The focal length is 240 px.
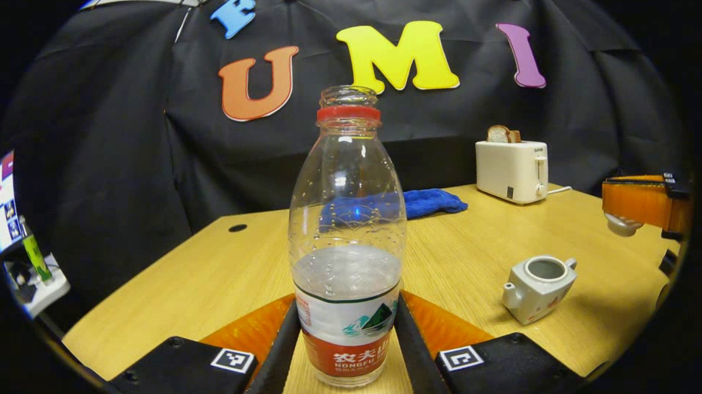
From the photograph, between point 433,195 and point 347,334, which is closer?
point 347,334

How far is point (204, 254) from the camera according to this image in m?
0.406

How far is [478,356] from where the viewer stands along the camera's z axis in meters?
0.058

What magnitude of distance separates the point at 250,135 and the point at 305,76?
245mm

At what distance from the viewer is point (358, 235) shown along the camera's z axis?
0.318ft

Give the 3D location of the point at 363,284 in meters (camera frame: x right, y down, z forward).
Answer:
(0.005, 0.044, 0.097)

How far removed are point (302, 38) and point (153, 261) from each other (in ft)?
2.999

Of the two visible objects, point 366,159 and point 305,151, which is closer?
point 366,159

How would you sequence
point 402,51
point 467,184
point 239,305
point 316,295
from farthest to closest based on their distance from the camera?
point 467,184, point 402,51, point 239,305, point 316,295

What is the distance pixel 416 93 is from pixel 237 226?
0.631 metres

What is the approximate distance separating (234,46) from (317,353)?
894 mm

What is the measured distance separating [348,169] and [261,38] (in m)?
0.782

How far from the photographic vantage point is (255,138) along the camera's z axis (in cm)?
61.1

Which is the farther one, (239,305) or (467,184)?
(467,184)

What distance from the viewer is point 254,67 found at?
0.571m

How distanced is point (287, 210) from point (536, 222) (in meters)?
0.630

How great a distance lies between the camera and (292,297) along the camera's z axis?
13.1 cm

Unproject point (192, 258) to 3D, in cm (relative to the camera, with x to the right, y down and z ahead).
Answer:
(-32.5, 14.0, 38.7)

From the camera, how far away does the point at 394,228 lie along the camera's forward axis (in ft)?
0.343

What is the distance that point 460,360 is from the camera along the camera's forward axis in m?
0.058

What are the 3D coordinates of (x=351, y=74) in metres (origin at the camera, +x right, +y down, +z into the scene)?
(0.002, -0.378, 0.562)

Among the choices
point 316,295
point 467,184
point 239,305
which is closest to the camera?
point 316,295

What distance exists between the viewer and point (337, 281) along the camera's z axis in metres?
0.096
